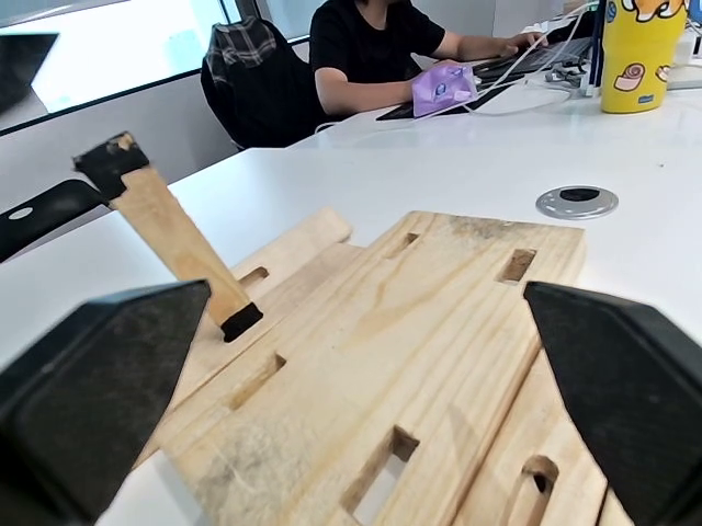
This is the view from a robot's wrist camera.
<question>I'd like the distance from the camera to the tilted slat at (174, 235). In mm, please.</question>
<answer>190</answer>
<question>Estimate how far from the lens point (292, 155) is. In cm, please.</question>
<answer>68.9</answer>
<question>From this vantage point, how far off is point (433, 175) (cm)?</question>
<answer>41.5</answer>
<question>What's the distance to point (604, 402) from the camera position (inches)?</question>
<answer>2.5</answer>
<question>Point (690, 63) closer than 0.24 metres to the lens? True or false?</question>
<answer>False</answer>
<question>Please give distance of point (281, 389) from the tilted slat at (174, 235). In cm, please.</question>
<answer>10.6</answer>
